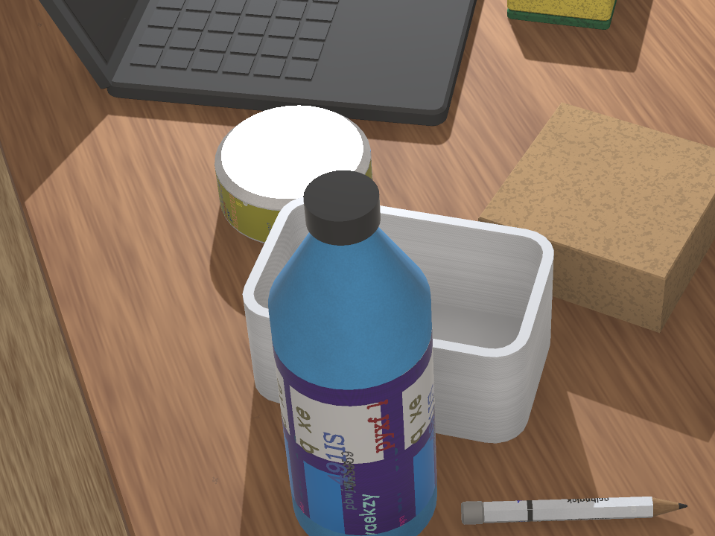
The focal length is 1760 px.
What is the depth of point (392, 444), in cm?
75.2
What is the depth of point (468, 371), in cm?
81.3
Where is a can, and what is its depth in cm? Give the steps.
Pixel: (282, 161)
Edge pixels: (220, 202), (353, 122)
Size in pixels = √((353 - 220)² + (202 - 122)²) = 155 px
Real size ≈ 8.5 cm
Distance from the camera = focal length · real size / size in pixels = 1760 · 8.5 / 155 = 96.5 cm
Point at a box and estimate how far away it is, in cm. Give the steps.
Pixel: (614, 211)
Edge pixels: (507, 178), (708, 247)
Size in pixels = √((708 - 507)² + (247 - 178)²) = 213 px
Real size ≈ 11.1 cm
Distance from the camera = focal length · real size / size in pixels = 1760 · 11.1 / 213 = 91.7 cm
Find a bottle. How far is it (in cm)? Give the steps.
Pixel: (354, 369)
Edge pixels: (274, 356), (432, 351)
Size in pixels = √((432 - 274)² + (356 - 351)²) = 158 px
Real size ≈ 6.6 cm
Distance from the camera = focal length · real size / size in pixels = 1760 · 6.6 / 158 = 73.5 cm
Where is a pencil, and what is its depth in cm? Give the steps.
Pixel: (565, 509)
Edge pixels: (461, 513), (686, 504)
Size in pixels = √((686 - 461)² + (513 - 504)²) = 225 px
Real size ≈ 10.3 cm
Distance from the camera = focal length · real size / size in pixels = 1760 · 10.3 / 225 = 80.6 cm
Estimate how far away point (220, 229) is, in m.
0.961
